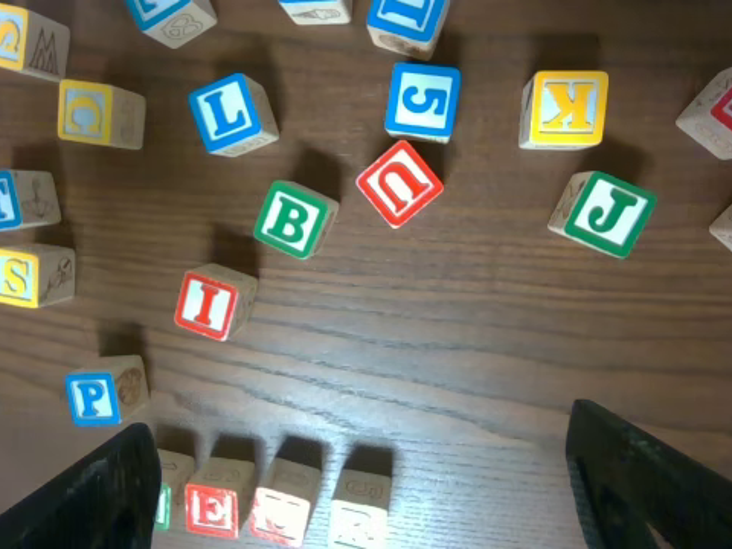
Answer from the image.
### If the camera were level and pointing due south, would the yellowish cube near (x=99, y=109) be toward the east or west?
East.

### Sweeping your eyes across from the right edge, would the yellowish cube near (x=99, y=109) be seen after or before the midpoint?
After.

